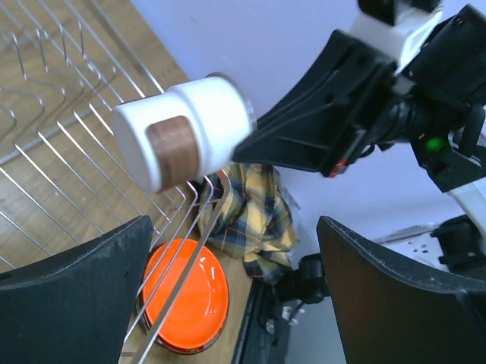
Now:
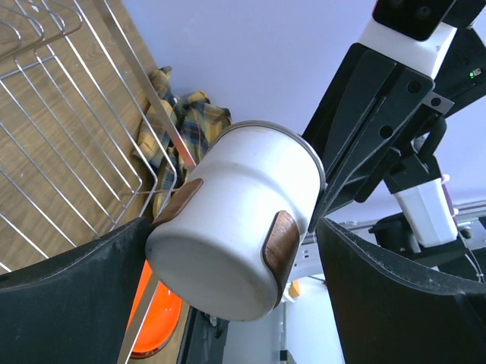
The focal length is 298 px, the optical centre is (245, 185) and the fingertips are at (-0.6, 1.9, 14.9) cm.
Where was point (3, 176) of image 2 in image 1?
[67, 201]
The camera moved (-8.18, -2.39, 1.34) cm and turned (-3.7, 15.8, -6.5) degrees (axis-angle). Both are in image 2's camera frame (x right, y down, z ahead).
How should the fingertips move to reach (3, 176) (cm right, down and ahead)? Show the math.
In image 1: (67, 201)
Lens distortion: small
Without the rotation = (67, 201) rotated by (3.7, -15.8, 6.5) degrees = (-70, 152)
Parallax in x = -70 - 3 = -73 px
Pixels from centre = -70 - 245 = -315 px
Depth = (focal length * move right - pixels from centre * move ahead) / parallax = (298 * (-8.18) - (-315) * 1.34) / (-73) = (-2437.64 - (-422.1)) / (-73) = -2015.54 / (-73) = 27.6 cm
Right of the camera: about -22.7 cm
Down from the camera: about -0.9 cm
From the fingertips = (right, down, depth) - fingertips = (-22.7, -0.9, 27.6) - (-0.6, 1.9, 14.9) = (-22.1, -2.8, 12.7) cm
Between the fingers? no
